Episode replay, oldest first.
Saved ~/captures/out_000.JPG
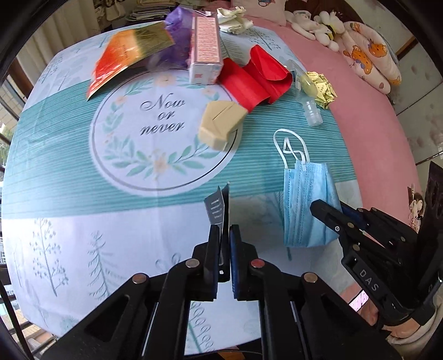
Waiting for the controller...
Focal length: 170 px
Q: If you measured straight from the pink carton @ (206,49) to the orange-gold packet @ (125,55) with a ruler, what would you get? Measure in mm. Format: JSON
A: {"result_mm": 105}
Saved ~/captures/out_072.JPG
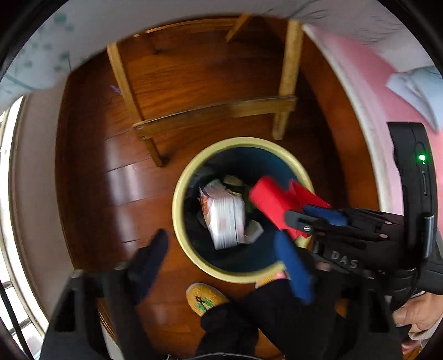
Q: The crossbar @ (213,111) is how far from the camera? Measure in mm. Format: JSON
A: {"result_mm": 356}
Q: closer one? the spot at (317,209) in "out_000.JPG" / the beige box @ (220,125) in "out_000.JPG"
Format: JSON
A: {"result": "spot at (317,209) in \"out_000.JPG\""}
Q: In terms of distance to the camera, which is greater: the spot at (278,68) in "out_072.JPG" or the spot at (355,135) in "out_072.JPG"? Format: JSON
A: {"result": "spot at (278,68) in \"out_072.JPG\""}
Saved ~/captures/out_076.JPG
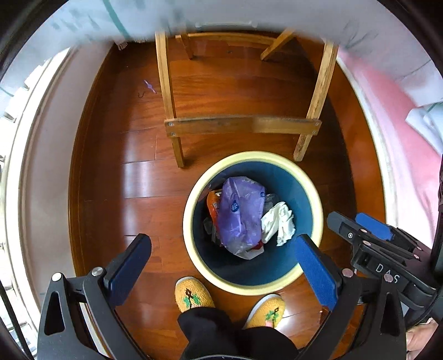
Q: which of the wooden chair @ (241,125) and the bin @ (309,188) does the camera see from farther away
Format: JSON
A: {"result": "wooden chair"}
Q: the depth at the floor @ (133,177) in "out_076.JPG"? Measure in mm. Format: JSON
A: {"result_mm": 488}
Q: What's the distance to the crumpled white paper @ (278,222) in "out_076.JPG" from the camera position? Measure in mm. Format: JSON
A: {"result_mm": 337}
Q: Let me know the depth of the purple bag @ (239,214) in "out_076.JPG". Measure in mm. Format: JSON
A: {"result_mm": 322}
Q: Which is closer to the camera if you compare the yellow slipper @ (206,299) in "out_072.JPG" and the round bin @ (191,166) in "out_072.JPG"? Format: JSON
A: {"result": "round bin"}
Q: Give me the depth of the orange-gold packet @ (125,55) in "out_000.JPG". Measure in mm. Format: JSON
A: {"result_mm": 141}
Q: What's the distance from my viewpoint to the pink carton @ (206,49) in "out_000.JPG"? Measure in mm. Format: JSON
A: {"result_mm": 143}
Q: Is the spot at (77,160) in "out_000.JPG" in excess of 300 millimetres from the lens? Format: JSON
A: {"result": false}
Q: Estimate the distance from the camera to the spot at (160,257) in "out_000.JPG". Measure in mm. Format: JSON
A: {"result_mm": 135}
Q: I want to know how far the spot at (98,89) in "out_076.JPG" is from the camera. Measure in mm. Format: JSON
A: {"result_mm": 490}
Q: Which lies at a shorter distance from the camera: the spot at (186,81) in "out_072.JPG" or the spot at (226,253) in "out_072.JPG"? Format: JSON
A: {"result": "spot at (226,253) in \"out_072.JPG\""}
